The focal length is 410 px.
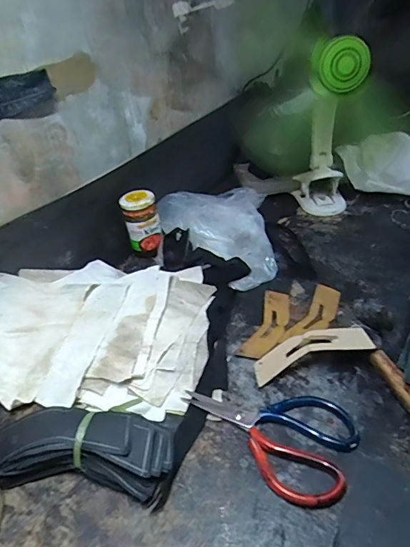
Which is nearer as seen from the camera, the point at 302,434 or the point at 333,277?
the point at 302,434

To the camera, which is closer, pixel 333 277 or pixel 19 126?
pixel 19 126

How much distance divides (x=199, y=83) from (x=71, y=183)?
37.1 cm

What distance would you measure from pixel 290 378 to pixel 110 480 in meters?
0.234

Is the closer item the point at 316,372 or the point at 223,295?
the point at 316,372

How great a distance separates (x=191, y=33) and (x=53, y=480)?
30.58 inches

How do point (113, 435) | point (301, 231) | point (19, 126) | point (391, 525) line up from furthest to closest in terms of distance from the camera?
1. point (301, 231)
2. point (19, 126)
3. point (113, 435)
4. point (391, 525)

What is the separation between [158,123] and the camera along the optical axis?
0.778m

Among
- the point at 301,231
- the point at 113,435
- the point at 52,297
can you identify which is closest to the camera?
the point at 113,435

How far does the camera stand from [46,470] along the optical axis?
0.425m

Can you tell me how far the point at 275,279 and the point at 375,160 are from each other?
0.375 metres

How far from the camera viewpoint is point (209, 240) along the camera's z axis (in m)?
0.701

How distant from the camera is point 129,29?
0.660 metres

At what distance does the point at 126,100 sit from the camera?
2.289ft

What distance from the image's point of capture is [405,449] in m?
0.415

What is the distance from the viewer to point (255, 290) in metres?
0.644

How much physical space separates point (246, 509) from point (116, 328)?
28.1 cm

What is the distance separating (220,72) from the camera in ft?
2.888

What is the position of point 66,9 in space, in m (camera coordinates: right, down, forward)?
(-0.192, -0.366, 0.562)

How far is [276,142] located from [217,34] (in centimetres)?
29.5

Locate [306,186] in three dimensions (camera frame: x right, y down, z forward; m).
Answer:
(0.212, -0.180, 0.842)

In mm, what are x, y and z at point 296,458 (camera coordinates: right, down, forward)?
(94, 190, 415)

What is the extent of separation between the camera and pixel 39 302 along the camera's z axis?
61.4 centimetres
